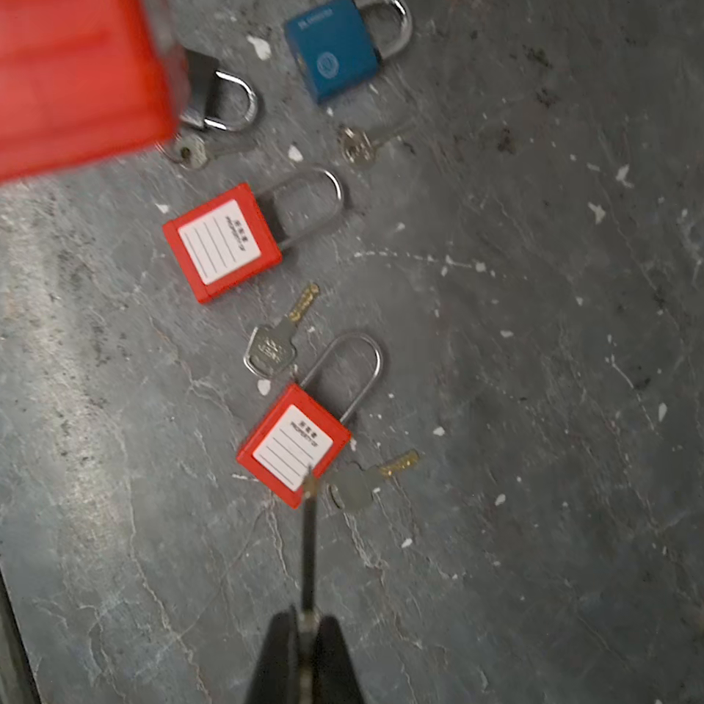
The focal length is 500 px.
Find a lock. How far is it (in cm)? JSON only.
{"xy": [298, 440], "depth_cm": 24.0}
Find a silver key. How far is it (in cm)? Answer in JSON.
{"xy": [361, 143], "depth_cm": 25.5}
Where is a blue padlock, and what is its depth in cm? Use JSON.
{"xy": [327, 36], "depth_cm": 24.0}
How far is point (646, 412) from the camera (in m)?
0.281
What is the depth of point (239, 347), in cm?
25.5
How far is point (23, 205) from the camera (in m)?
0.242
